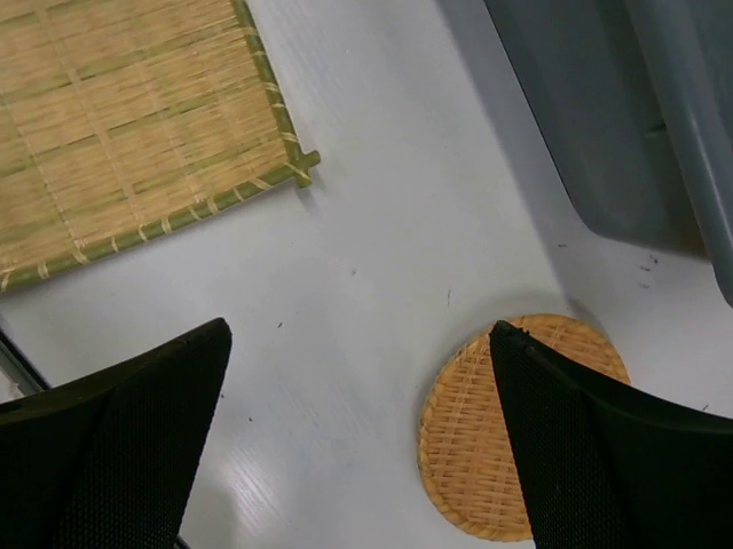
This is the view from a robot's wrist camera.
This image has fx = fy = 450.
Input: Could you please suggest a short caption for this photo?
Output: Gripper above woven mats on a pale surface
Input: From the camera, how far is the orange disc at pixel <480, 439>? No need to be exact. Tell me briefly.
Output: Estimated at 0.33 m.
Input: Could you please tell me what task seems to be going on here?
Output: Possibly reaching for a round woven mat
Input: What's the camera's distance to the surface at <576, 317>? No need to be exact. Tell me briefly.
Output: Approximately 0.35 m.
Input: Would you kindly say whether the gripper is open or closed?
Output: It is open
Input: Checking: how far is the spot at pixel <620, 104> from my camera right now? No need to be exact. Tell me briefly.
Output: Looks like 0.22 m.
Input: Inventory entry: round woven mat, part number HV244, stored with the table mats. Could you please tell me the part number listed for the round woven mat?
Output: HV244
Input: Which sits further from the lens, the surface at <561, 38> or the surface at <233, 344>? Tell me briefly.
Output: Looks like the surface at <233, 344>.
